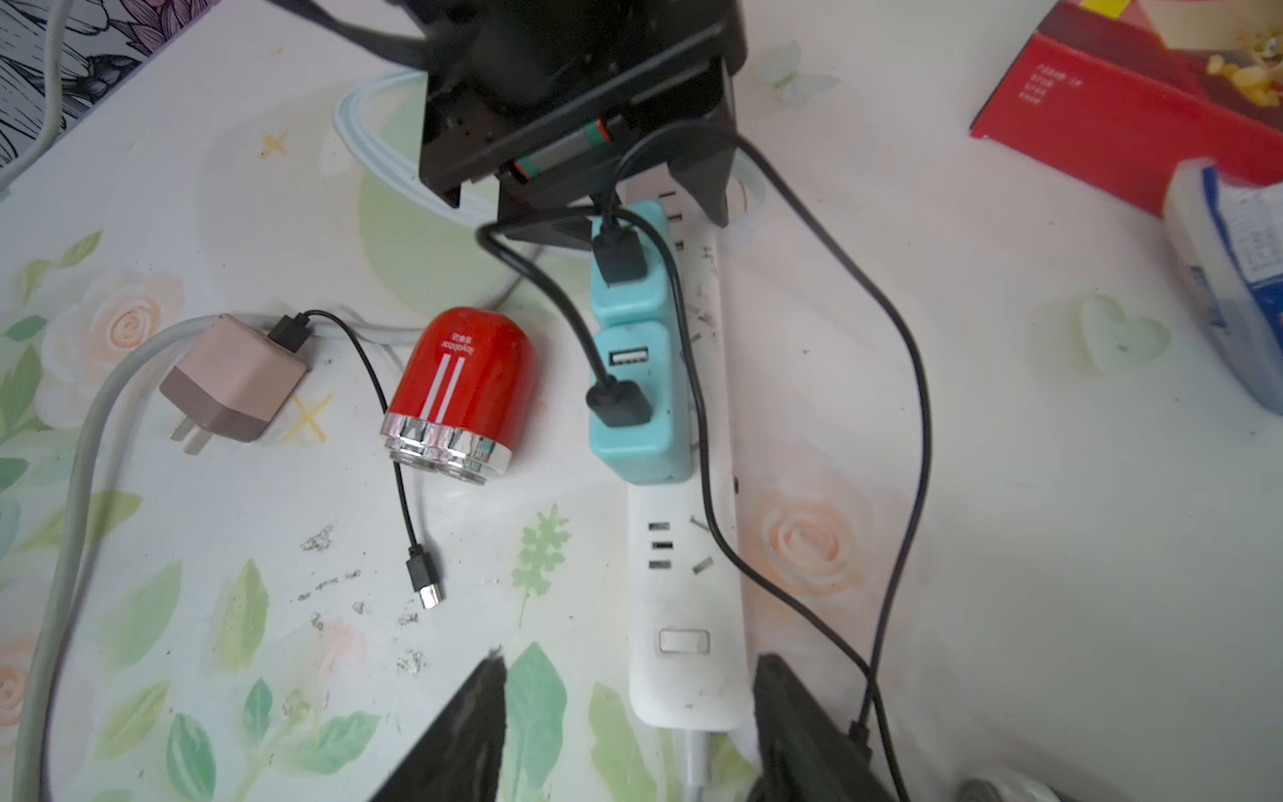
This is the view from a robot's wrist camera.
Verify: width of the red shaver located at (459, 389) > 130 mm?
No.
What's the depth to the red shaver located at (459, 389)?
18.6 cm.
